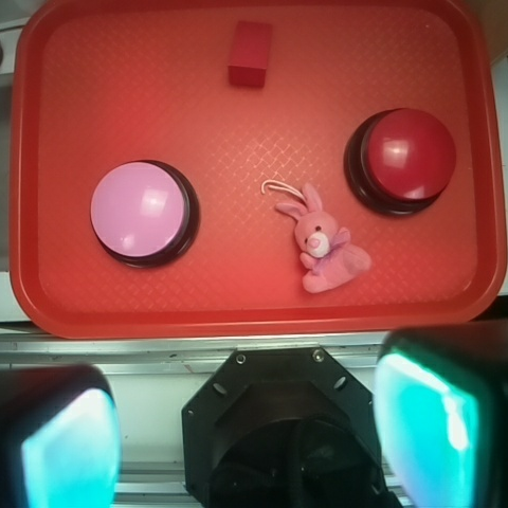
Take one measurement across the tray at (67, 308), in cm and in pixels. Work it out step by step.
Actual size ≈ 42.1 cm
Edge pixels: (11, 169), (500, 169)
Apparent size = 500 - 11 = 489 px
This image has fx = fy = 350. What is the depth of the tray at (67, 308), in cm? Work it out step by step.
Depth = focal length * actual size / apparent size = 350 * 42.1 / 489 = 30.1 cm
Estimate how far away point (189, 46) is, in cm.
30.4
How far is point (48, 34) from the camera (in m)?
0.300
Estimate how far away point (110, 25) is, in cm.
30.4
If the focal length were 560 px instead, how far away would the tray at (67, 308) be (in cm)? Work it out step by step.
Depth = focal length * actual size / apparent size = 560 * 42.1 / 489 = 48.2 cm
